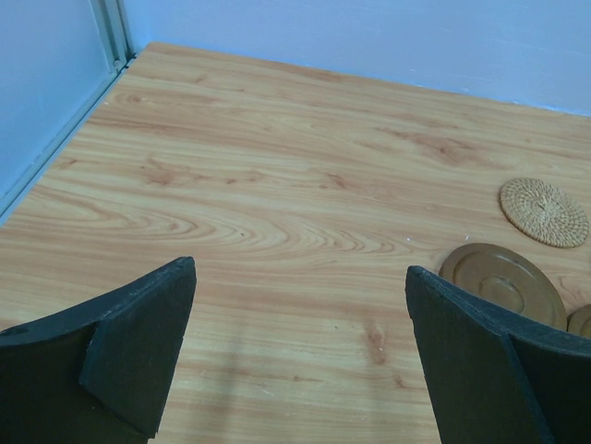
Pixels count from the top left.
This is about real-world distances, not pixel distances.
(1) Please give distance of the spot at pixel [106, 290] from the spot at pixel [0, 295]. Roughly is fine.
Solution: 74mm
(2) Depth to the spot at pixel [389, 376], please. Roughly is fine.
Solution: 265mm
(3) Find the distance between the spot at pixel [83, 203] and the spot at pixel [560, 57]. Roughly is fine.
Solution: 632mm
(4) Camera-to-spot at pixel [0, 295] range? Roughly is fine.
Solution: 265mm
(5) farther from camera: the spot at pixel [23, 279] than the spot at pixel [555, 248]?
Solution: No
(6) Depth of the spot at pixel [106, 290] from the viewer? Roughly is fine.
Solution: 279mm
